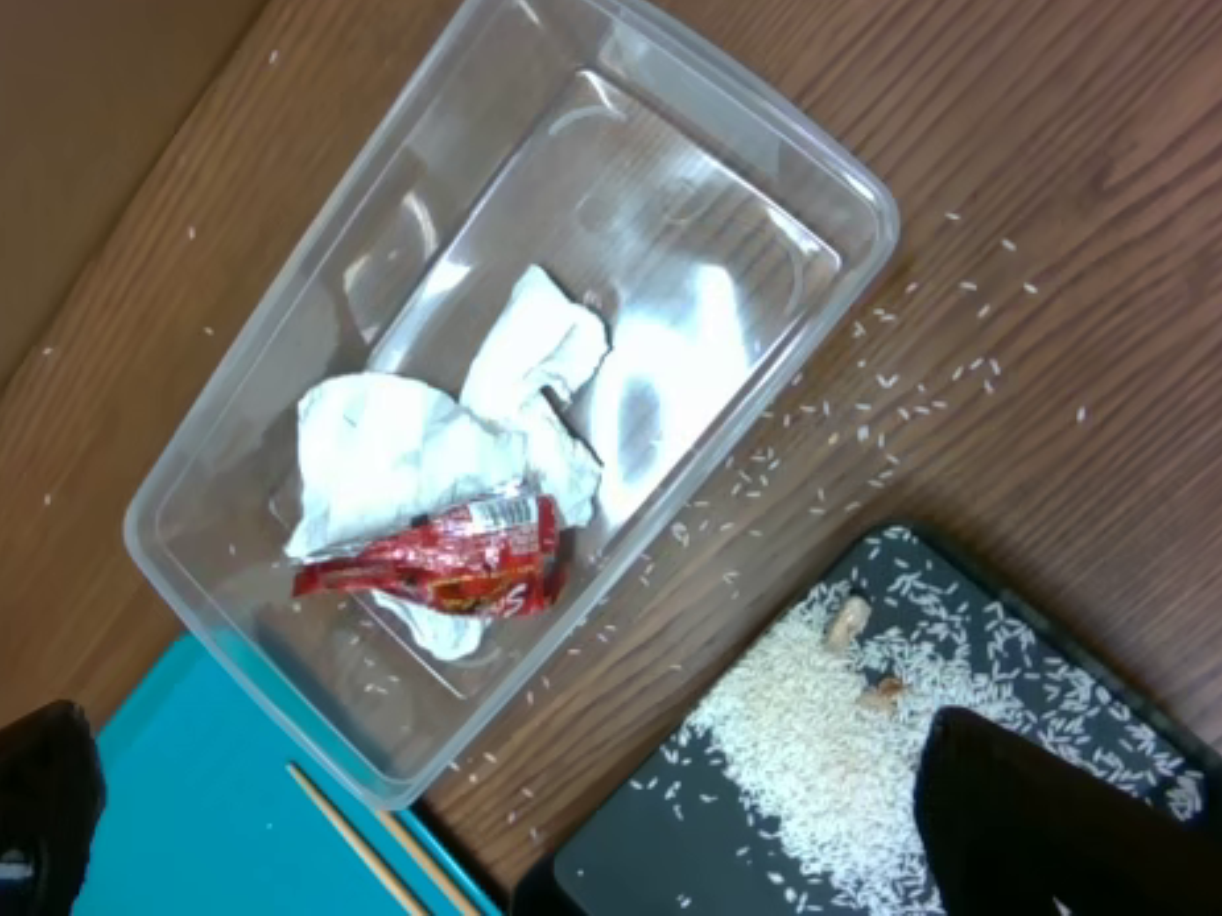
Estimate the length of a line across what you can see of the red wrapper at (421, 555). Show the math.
Actual span ≈ 10.9 cm
Edge pixels: (333, 555), (555, 555)
Span in the image = 555 - 333 = 222 px
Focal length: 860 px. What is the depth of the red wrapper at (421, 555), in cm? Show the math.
Distance = focal length × actual span / span in the image = 860 × 10.9 / 222 = 42.2 cm
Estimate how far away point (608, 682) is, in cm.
42.6
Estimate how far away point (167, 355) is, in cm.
50.7
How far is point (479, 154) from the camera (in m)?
0.408
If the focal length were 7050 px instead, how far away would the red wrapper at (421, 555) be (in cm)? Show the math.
Distance = focal length × actual span / span in the image = 7050 × 10.9 / 222 = 346.1 cm
